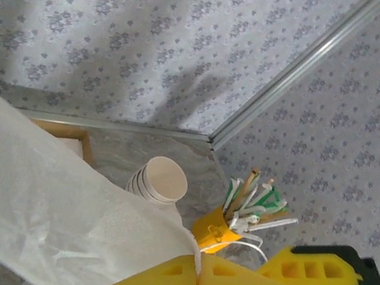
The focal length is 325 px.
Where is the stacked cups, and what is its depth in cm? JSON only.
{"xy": [159, 180], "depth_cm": 57.8}
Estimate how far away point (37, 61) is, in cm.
61.8
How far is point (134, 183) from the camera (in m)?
0.591
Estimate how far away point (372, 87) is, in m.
0.760
